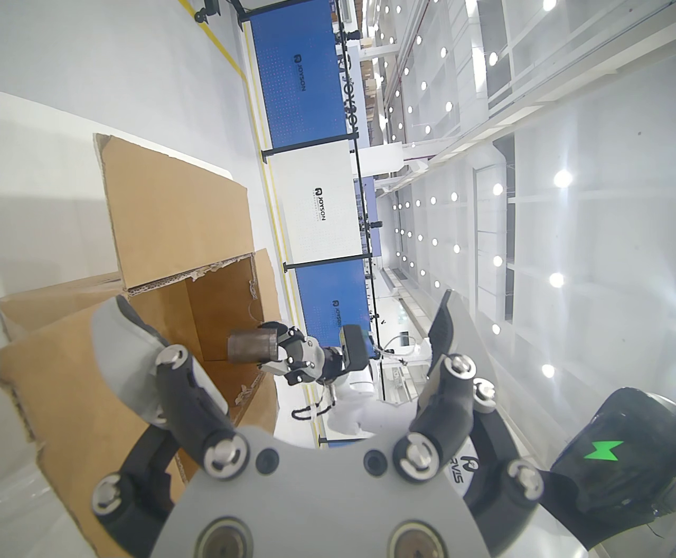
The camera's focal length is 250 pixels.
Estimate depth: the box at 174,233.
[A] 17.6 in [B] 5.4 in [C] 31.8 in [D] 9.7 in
D

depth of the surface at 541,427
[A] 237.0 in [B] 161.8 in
B

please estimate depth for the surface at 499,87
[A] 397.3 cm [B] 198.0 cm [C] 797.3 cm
A

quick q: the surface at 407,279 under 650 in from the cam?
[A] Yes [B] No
A

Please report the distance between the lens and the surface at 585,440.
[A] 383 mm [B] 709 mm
A

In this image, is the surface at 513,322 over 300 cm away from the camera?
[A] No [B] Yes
B

